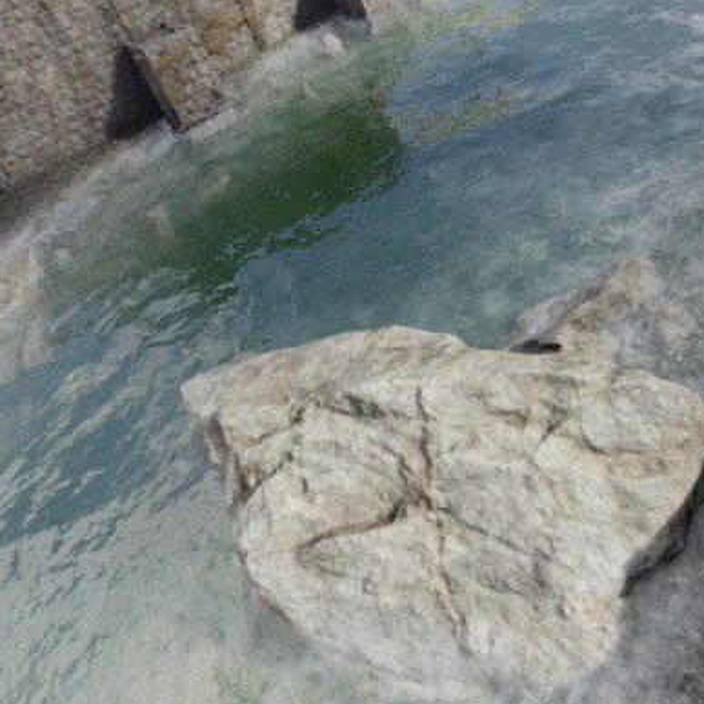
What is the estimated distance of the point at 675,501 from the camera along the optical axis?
22.8 feet

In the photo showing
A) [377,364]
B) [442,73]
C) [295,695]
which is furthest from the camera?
[442,73]

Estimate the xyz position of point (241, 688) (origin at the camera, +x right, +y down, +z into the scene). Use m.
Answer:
(-1.63, 4.99, 9.96)

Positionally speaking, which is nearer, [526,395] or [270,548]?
[526,395]

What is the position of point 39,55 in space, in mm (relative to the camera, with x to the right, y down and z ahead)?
(-11419, -10927, 20697)

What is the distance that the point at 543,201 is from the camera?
14.7 m

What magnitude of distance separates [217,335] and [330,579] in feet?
29.1

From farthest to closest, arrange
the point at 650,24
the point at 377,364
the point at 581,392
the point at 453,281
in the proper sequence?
1. the point at 650,24
2. the point at 453,281
3. the point at 377,364
4. the point at 581,392

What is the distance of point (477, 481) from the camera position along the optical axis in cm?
747

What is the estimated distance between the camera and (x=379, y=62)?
882 inches

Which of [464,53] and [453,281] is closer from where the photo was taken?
[453,281]

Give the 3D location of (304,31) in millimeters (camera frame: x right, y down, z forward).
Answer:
(-2173, -14758, 24989)

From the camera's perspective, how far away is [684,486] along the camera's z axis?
697 centimetres

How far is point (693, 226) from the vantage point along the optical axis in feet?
36.3

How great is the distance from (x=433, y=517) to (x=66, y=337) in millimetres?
13543

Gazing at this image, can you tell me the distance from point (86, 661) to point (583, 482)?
9249 mm

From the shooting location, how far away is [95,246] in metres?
19.6

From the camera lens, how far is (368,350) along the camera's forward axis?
8936 mm

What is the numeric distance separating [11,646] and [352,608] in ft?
25.0

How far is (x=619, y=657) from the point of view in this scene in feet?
22.9

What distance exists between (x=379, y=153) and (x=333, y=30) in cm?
993

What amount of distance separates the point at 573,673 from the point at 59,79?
24.1 m

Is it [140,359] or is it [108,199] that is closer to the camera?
[140,359]
